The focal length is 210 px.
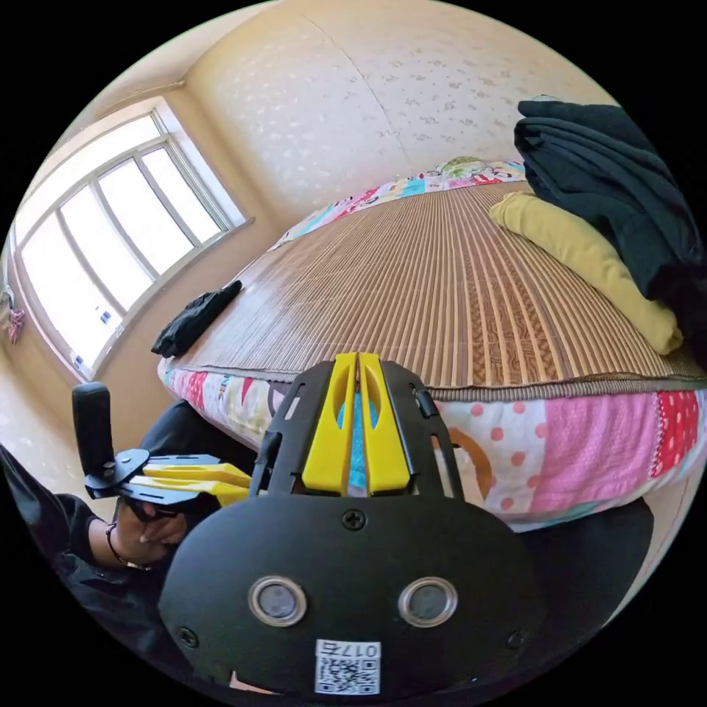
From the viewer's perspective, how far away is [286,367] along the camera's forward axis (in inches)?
12.00

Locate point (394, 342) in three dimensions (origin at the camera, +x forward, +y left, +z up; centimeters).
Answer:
(25.1, -5.3, 2.2)

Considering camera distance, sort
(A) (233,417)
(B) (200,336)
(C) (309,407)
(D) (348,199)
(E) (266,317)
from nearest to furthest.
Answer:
(C) (309,407), (A) (233,417), (E) (266,317), (B) (200,336), (D) (348,199)

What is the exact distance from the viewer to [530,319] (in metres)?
0.172

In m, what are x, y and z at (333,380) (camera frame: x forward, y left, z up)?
(0.099, 0.009, -0.009)

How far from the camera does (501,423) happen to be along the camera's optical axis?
13.8 cm

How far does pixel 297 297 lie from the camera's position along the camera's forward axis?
468mm

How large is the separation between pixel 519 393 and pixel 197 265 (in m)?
2.178

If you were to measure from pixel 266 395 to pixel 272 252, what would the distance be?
1.221 m

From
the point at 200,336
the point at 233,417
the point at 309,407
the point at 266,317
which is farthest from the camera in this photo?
the point at 200,336

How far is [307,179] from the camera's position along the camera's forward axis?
1.548m

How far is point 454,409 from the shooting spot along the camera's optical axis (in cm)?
16.6

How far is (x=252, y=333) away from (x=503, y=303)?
47.6 cm

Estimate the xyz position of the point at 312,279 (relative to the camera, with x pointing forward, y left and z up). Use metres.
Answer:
(0.508, 0.099, 0.210)

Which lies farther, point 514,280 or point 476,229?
point 476,229

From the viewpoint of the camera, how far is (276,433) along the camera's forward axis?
0.242ft

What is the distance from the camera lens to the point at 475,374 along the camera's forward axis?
17.4 centimetres

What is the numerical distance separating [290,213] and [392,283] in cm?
228.4

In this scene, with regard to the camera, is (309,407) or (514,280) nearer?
(309,407)

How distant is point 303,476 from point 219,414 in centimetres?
39.5

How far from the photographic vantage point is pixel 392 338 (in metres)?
0.257

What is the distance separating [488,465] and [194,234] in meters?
2.562

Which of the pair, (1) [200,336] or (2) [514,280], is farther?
(1) [200,336]
